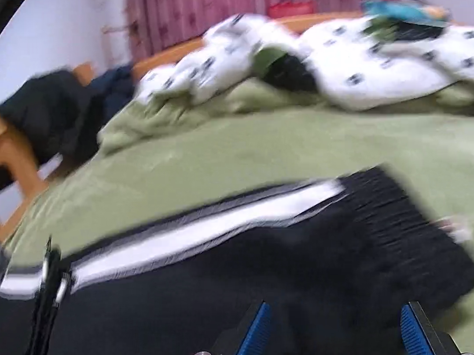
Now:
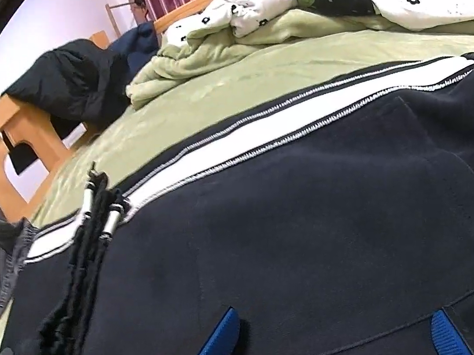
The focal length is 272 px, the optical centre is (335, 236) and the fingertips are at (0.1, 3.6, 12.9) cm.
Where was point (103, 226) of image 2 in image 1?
[55, 295]
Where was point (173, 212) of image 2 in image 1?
[100, 303]
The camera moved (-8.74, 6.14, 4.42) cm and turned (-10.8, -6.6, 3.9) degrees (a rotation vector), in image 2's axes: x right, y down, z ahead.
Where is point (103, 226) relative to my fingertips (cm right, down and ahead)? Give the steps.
In image 1: (55, 295)
Lens distortion: too large to triangulate
Estimated depth ≈ 17.5 cm
Right of the camera ≈ -20.6 cm
Down from the camera ≈ -0.9 cm
Offset = (right, down, depth) − fingertips = (-20.6, -0.9, 17.5) − (0.1, 3.6, 12.9) = (-20.7, -4.5, 4.6) cm
Is that point where the fingertips would close? no
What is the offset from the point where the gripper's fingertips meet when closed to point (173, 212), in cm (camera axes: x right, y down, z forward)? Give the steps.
In image 1: (100, 303)
Lens distortion: too large to triangulate
Estimated depth ≈ 16.4 cm
Right of the camera ≈ -11.3 cm
Down from the camera ≈ -1.7 cm
Offset = (right, down, depth) − fingertips = (-11.3, -1.7, 16.4) − (0.1, 3.6, 12.9) = (-11.4, -5.3, 3.5) cm
Is that point where the fingertips would close? no
